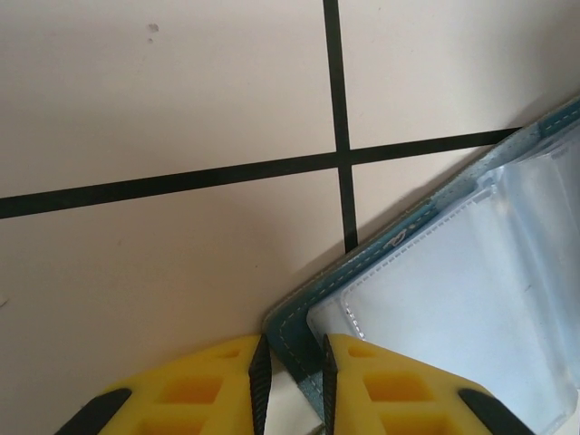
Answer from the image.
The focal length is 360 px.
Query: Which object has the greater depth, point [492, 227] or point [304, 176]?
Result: Point [492, 227] is deeper.
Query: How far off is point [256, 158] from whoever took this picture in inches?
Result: I'd estimate 3.3 inches.
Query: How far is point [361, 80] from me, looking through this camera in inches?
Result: Its depth is about 3.5 inches.
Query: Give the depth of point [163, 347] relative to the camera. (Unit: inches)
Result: Around 3.3 inches.
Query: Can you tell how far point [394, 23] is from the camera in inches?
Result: About 3.5 inches from the camera.
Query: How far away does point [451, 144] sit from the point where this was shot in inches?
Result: That's 4.0 inches.
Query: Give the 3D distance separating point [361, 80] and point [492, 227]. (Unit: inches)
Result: That's roughly 2.4 inches.
